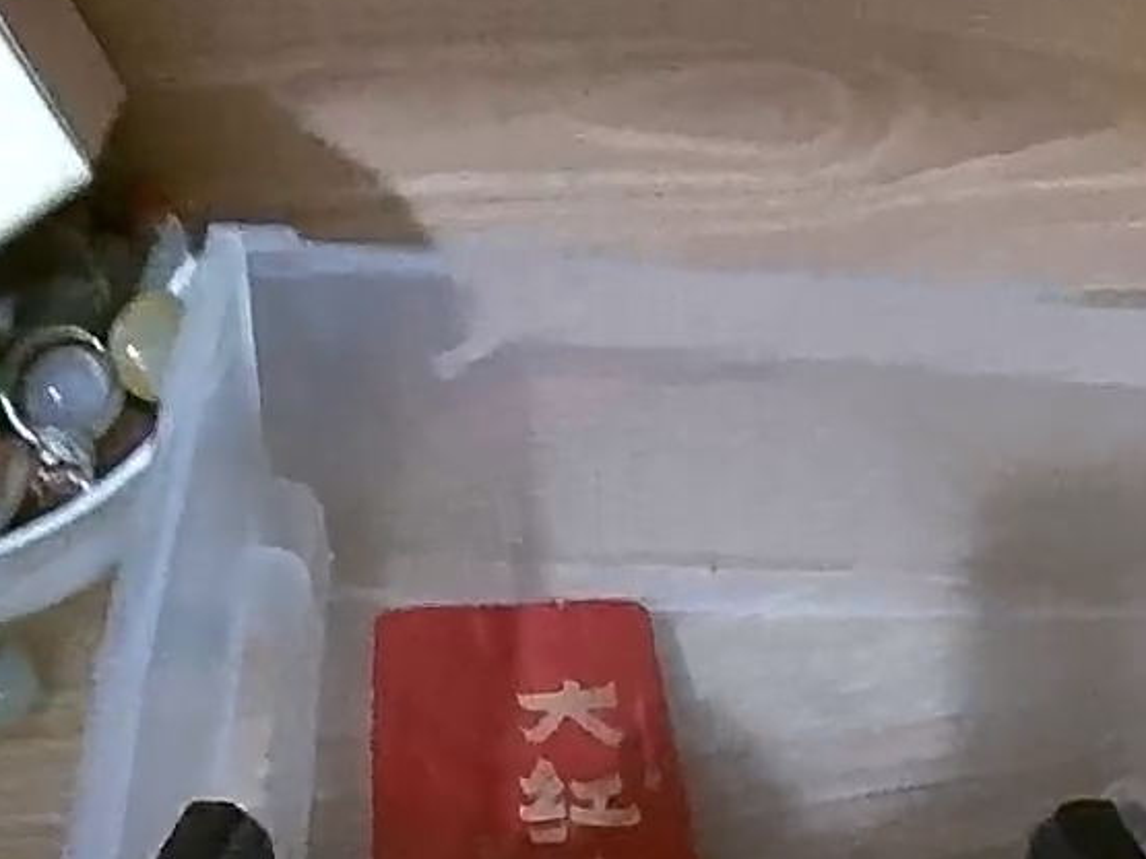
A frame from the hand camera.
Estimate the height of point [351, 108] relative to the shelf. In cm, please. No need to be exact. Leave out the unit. 6
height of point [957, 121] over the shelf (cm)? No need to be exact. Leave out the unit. 6
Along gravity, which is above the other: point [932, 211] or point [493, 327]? point [493, 327]
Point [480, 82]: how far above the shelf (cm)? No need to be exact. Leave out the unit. 7
